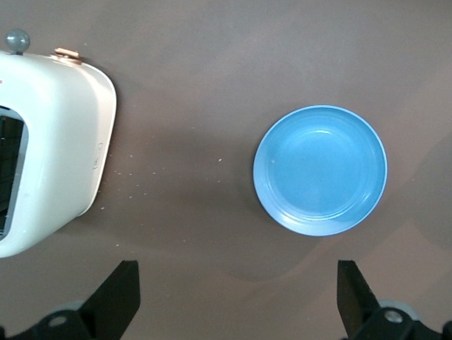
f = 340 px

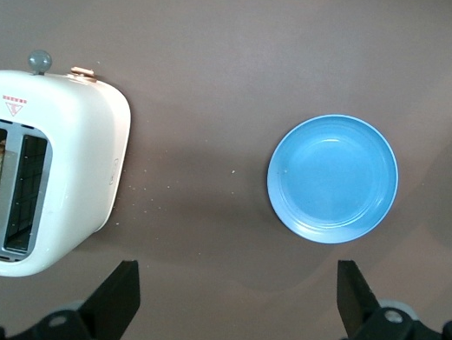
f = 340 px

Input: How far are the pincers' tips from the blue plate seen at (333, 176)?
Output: 38.5 cm
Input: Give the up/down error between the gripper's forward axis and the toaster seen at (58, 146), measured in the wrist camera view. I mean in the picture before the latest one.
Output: Up: 3.8 cm
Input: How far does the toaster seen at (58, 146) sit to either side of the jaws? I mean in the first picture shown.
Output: Left: 20.9 cm
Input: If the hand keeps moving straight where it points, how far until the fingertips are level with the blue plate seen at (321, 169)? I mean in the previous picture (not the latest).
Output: 35.6 cm
